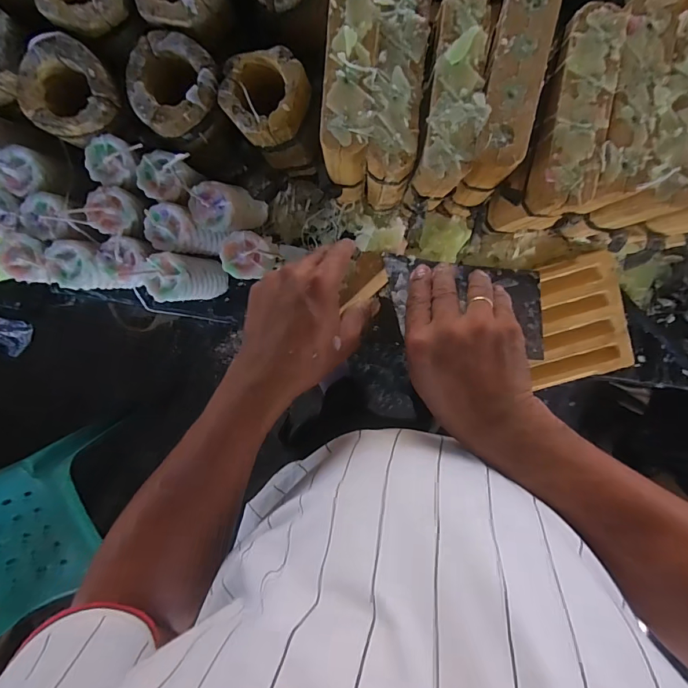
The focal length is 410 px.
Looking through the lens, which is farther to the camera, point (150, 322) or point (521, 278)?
point (150, 322)

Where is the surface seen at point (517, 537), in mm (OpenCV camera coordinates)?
(100, 111, 239)

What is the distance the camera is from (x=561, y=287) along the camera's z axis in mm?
561

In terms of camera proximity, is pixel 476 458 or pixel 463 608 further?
pixel 476 458

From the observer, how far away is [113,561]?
318 millimetres

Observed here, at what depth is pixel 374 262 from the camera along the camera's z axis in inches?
15.08

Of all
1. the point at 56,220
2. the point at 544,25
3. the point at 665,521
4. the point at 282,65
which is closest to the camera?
the point at 665,521

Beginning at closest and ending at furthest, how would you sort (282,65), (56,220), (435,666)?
(435,666)
(282,65)
(56,220)

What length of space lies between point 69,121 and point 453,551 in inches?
20.78

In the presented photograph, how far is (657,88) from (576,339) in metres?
0.312

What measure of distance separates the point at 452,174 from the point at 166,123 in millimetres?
298

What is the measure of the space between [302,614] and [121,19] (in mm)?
556

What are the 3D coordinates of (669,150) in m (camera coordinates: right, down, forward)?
(0.286, -0.170, 0.363)

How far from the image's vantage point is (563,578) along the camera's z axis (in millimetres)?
221

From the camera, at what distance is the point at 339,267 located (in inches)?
13.11

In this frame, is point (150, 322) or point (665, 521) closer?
point (665, 521)

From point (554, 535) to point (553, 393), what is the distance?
1.259 m

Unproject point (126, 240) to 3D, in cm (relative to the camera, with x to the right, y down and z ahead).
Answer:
(-24.4, -11.7, 46.5)

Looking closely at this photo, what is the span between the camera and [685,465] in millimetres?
894

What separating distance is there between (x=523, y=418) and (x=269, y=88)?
396mm

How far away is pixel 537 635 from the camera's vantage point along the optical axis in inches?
7.18

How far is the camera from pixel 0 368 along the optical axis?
1.465m

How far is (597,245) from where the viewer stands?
564mm
